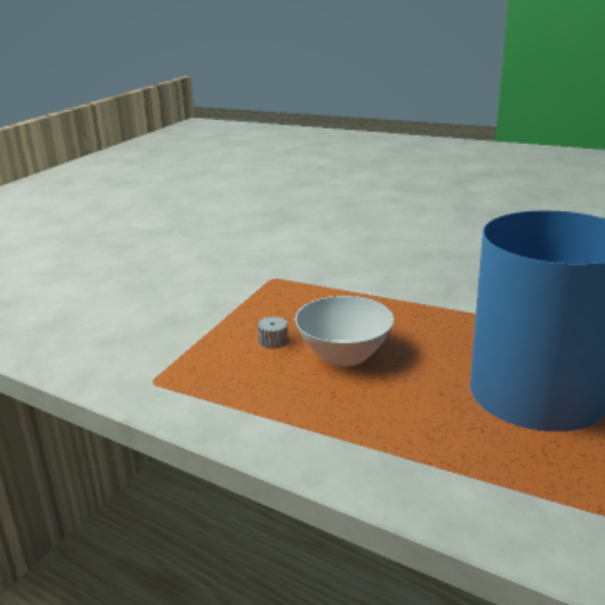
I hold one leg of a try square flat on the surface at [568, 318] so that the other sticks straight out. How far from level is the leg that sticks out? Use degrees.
0

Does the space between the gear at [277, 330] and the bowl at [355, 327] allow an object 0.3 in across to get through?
yes

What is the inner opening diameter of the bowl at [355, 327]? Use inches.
3.7

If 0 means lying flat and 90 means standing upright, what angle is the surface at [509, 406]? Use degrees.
90

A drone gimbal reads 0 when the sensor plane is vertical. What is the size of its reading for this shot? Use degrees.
27

